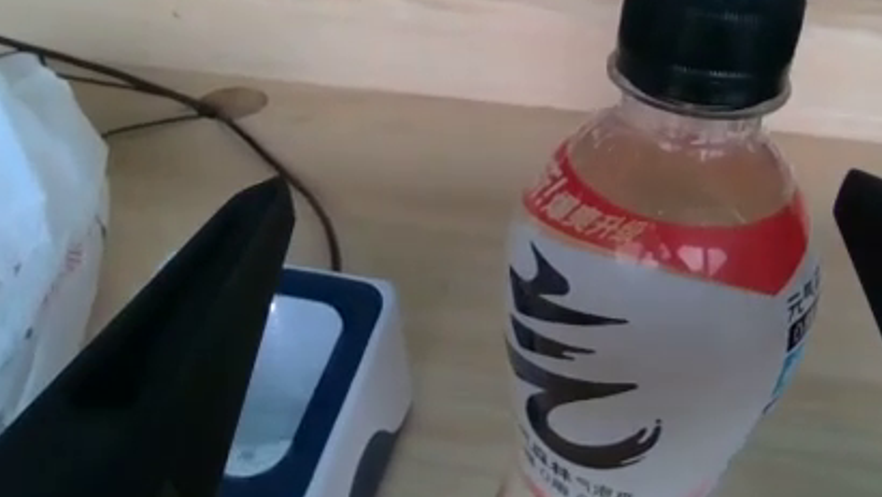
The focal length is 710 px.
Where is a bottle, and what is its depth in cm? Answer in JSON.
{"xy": [661, 278], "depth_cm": 12.2}
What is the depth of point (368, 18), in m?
0.482
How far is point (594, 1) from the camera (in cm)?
45.1
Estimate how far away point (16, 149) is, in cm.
33.9
